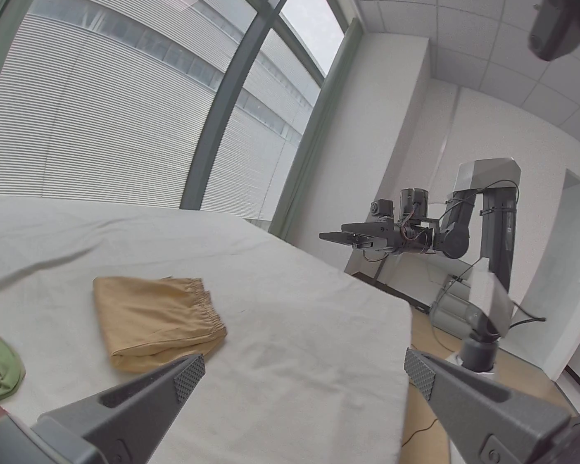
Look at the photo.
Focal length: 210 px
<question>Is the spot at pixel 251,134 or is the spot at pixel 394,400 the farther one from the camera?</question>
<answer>the spot at pixel 251,134</answer>
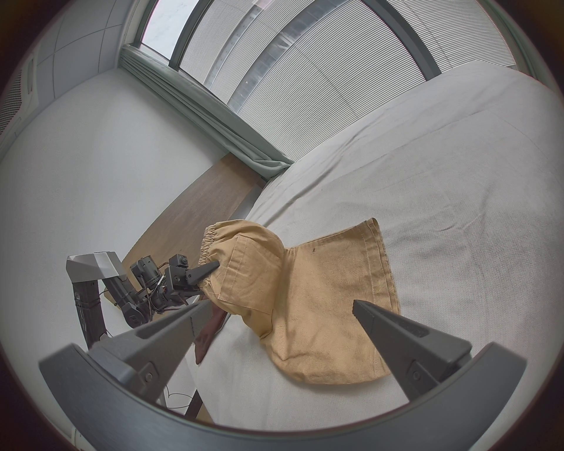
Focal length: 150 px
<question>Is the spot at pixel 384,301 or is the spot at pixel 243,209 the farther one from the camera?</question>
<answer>the spot at pixel 243,209</answer>
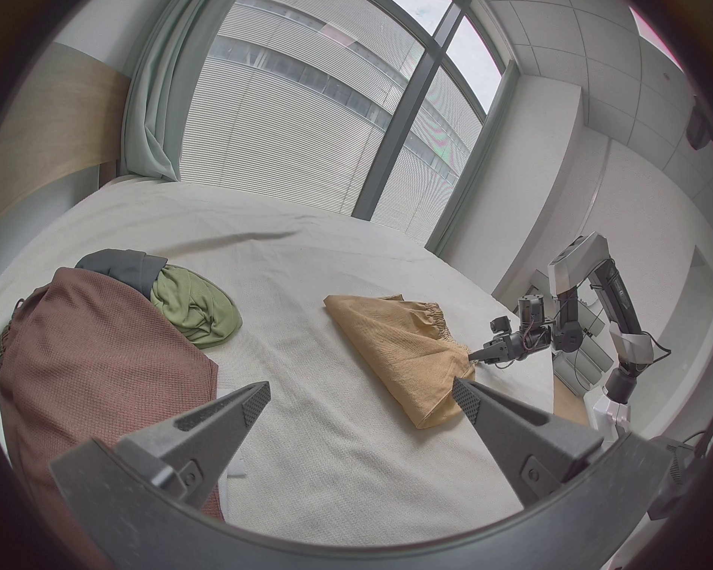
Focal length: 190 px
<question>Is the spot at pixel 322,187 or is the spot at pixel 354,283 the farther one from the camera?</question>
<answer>the spot at pixel 322,187</answer>
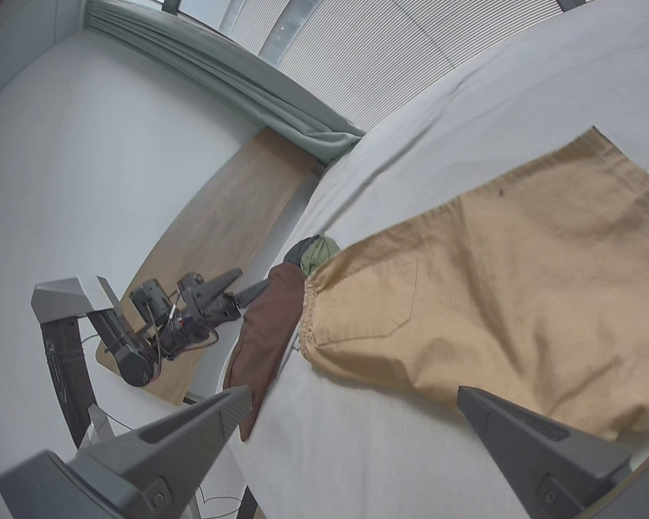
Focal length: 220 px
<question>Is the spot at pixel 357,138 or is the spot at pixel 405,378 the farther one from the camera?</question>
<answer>the spot at pixel 357,138</answer>
